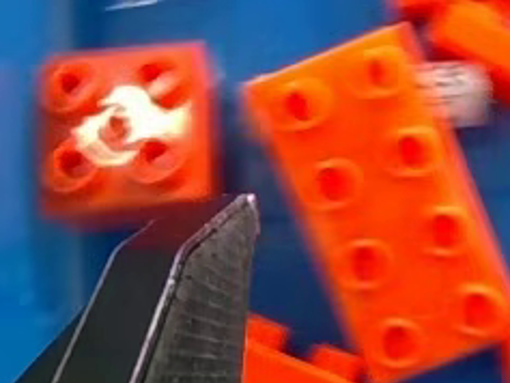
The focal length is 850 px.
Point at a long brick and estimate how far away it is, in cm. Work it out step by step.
Position in the image: (379, 201)
Edges: (321, 54), (449, 362)
Span in pixels = sqrt((449 - 321)^2 + (362 - 54)^2) = 334 px
Physical span ≈ 5.9 cm
Depth = focal length * physical span / span in pixels = 850 * 5.9 / 334 = 15.0 cm
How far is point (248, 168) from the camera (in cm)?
17.1
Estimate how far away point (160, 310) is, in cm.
7.0
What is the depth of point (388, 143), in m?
0.15
